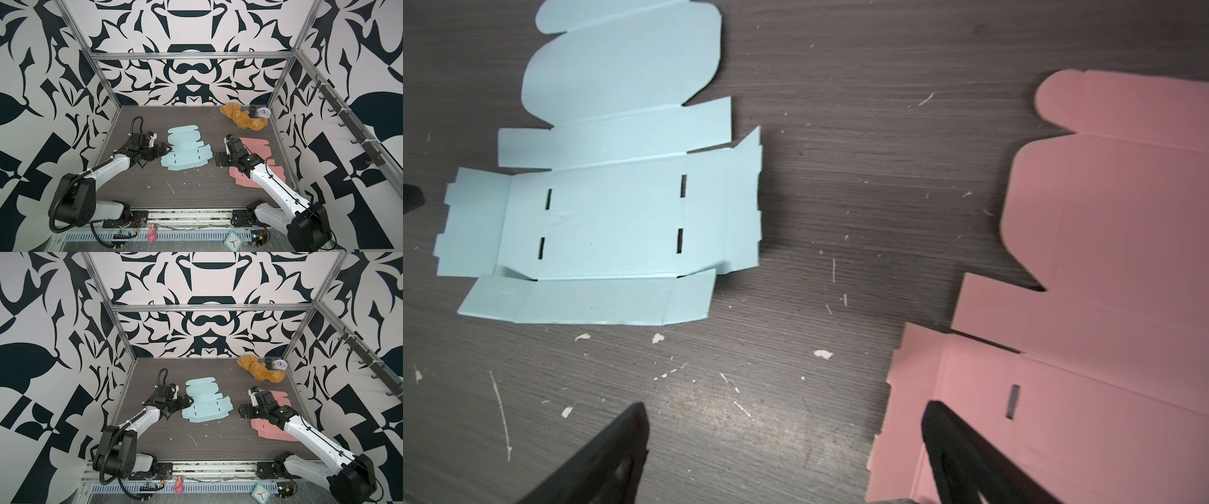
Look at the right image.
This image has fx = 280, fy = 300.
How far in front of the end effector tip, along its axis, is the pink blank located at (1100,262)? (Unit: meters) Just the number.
0.085
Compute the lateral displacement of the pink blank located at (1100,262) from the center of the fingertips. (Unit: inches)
7.4 right
